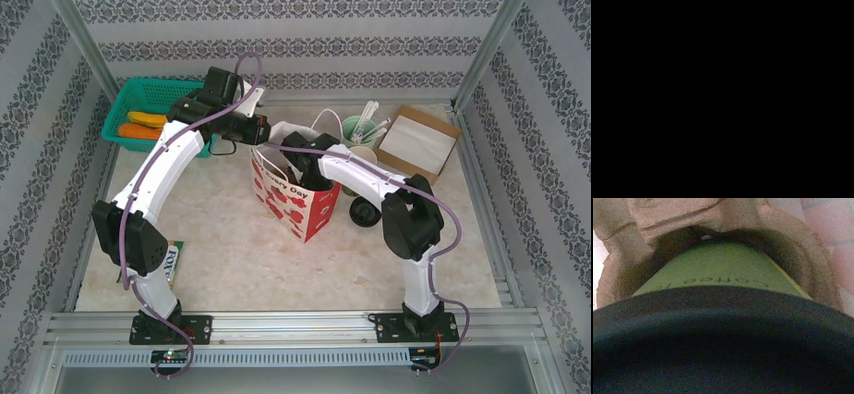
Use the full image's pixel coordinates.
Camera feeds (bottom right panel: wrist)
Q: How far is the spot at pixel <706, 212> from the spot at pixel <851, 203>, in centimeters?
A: Roughly 7.6 centimeters.
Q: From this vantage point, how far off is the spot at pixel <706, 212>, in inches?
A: Roughly 4.3 inches.
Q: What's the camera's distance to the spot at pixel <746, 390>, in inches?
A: Roughly 2.0 inches.
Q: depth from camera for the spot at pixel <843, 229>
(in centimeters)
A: Roughly 13.7 centimeters.
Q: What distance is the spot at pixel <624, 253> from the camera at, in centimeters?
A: Roughly 11.6 centimeters.
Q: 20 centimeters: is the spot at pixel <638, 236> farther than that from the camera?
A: No.
